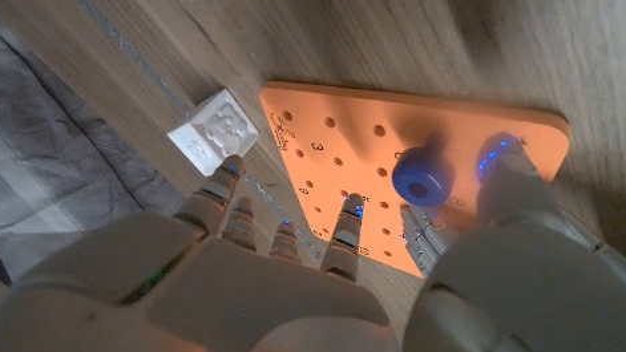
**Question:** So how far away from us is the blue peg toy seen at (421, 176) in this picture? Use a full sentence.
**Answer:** Relative to the camera, the blue peg toy seen at (421, 176) sits at a depth of 15.6 cm.

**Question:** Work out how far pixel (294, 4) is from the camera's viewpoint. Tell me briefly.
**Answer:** Along the camera's viewing axis, pixel (294, 4) is 18.5 cm out.

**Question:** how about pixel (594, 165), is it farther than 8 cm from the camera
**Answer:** yes

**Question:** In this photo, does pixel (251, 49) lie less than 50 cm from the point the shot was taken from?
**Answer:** yes

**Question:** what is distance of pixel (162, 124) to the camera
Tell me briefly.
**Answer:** Measured from the camera, pixel (162, 124) is 39.9 cm away.

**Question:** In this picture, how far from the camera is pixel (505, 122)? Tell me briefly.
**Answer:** The camera is separated from pixel (505, 122) by 15.7 cm.

